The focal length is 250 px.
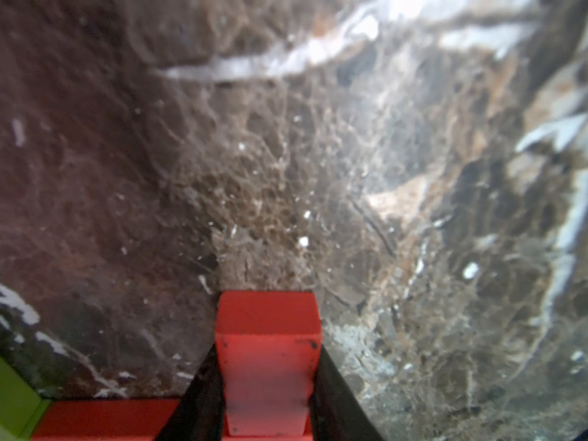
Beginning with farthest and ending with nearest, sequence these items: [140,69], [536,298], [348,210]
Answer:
[536,298]
[348,210]
[140,69]

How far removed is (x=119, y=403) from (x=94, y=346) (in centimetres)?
3.5

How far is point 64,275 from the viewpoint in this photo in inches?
2.74

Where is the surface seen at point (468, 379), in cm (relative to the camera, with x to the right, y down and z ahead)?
(7.3, 6.3, 11.6)

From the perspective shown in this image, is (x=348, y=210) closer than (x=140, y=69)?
No

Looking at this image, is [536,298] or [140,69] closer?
[140,69]

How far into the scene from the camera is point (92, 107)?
4.8cm

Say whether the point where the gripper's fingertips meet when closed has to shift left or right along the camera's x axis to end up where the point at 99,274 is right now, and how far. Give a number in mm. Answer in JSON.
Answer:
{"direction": "left", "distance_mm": 49}

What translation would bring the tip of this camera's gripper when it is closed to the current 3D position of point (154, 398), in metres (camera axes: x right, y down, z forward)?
(-0.054, 0.029, 0.013)

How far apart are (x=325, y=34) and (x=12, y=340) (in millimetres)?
140

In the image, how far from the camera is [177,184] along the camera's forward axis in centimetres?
5.9

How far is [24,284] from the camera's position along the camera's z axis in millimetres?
70

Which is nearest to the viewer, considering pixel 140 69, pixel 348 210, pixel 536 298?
pixel 140 69

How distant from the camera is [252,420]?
0.093m

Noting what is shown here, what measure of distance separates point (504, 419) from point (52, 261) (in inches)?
8.13

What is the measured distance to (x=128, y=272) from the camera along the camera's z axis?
2.80 inches

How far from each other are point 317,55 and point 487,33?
1.26 inches

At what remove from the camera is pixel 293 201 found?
0.212 ft

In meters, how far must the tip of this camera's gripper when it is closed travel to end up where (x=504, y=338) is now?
0.089

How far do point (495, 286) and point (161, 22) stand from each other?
0.371ft

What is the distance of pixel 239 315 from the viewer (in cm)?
7.2

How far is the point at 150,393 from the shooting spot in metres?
0.107

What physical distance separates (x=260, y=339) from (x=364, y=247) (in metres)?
0.039

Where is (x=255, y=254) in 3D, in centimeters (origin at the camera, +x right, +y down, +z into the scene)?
(-1.2, 0.9, 7.2)

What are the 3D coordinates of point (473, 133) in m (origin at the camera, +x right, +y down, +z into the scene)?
(0.040, -0.018, 0.060)

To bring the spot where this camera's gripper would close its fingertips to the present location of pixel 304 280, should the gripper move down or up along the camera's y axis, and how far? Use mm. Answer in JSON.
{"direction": "up", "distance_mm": 31}
